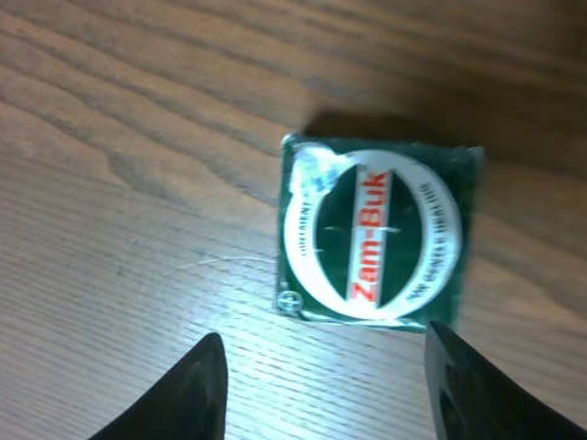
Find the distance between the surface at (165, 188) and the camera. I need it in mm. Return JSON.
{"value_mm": 166}
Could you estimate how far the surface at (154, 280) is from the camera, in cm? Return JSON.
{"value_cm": 17.4}
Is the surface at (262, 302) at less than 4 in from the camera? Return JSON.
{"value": false}
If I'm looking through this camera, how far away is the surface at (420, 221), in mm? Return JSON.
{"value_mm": 119}
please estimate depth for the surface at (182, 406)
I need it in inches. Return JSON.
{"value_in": 2.7}
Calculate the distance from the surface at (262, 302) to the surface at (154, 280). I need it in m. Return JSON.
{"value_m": 0.048}
